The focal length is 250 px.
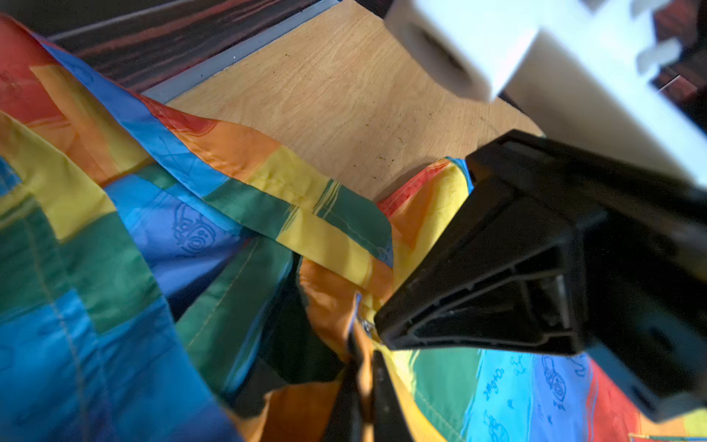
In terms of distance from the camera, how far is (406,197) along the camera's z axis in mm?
239

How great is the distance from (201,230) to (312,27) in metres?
0.352

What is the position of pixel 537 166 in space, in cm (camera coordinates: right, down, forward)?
(7.0, -1.9, 9.5)

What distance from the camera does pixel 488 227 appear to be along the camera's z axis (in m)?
0.093

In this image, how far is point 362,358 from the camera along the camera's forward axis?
84 mm

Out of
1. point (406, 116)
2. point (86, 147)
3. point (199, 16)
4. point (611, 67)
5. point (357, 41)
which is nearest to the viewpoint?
point (611, 67)

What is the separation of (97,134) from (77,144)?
0.042ft

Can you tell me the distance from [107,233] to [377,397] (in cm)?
12.5

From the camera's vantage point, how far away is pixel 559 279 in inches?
3.11

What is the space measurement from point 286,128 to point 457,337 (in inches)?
8.70

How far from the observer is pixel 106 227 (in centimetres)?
10.7

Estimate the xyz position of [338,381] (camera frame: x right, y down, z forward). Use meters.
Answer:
(-0.006, 0.050, 0.082)

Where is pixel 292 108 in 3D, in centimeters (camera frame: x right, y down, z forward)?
(-6.7, -11.0, 26.1)

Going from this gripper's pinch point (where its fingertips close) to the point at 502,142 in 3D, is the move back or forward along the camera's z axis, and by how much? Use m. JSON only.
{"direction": "forward", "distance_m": 0.024}

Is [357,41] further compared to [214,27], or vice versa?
[357,41]

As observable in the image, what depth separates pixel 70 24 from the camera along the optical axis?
14.4 cm

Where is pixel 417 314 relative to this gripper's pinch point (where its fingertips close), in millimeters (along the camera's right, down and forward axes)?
(25, -15, 6)

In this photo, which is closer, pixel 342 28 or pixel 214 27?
pixel 214 27

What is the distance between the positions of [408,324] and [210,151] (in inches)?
6.66

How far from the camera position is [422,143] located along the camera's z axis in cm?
31.8

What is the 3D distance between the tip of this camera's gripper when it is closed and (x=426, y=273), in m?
0.042

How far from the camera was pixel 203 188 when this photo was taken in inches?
5.97

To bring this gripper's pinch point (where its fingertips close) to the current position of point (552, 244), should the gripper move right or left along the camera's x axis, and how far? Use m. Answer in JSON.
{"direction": "right", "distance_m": 0.059}

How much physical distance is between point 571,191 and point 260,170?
0.178m

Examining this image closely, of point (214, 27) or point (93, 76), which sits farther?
point (214, 27)

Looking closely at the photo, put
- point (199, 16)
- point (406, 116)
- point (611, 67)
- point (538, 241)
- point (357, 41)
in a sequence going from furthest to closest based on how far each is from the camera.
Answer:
point (357, 41), point (406, 116), point (199, 16), point (538, 241), point (611, 67)

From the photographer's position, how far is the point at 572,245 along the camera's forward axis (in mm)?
74
